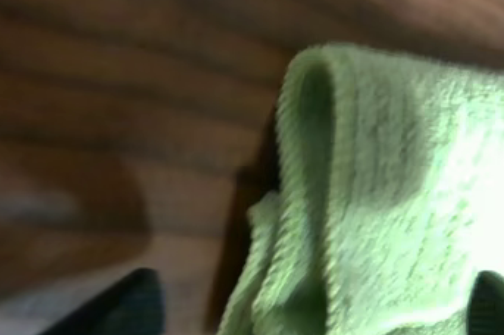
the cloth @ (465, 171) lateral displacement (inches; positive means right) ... 1.6
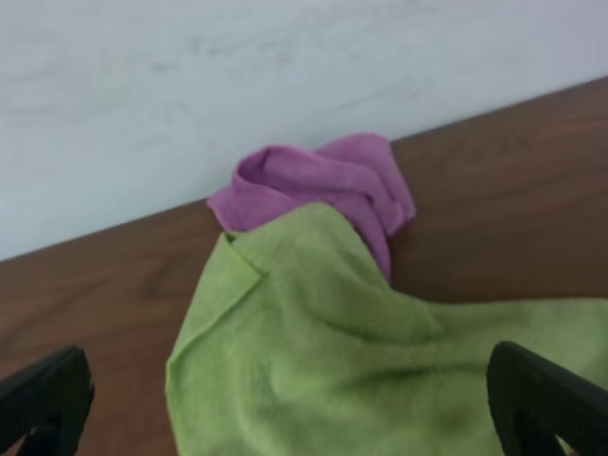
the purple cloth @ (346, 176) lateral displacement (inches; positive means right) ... 2.0
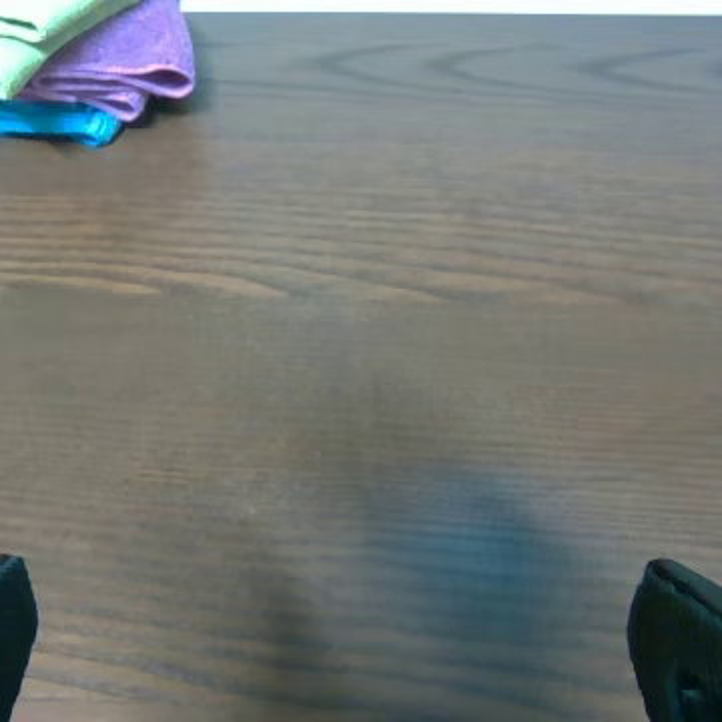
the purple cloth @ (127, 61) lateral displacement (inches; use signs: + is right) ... -4.6
